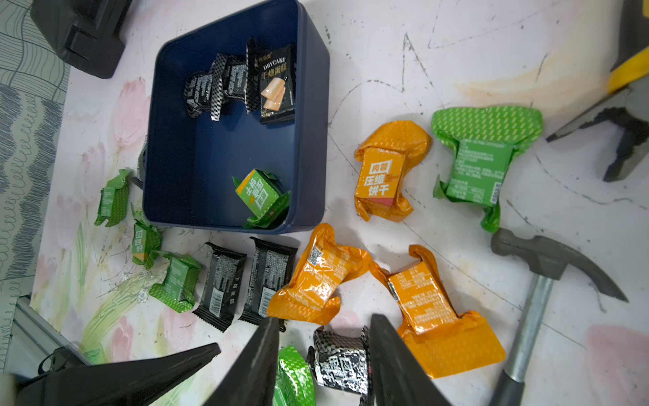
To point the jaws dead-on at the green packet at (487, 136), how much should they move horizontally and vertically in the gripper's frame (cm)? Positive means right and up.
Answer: 12.2, 5.2
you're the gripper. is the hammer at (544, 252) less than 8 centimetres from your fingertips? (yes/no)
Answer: no
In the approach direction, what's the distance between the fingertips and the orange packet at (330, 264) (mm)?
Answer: 82
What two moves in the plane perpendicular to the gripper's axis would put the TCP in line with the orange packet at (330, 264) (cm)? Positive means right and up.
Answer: 0.6, -3.9
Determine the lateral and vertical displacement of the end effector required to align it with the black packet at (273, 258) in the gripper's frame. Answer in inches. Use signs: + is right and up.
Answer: -1.9, -2.4
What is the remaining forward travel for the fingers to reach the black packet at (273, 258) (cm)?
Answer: 11.3
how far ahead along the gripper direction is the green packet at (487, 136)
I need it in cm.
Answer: 10.9
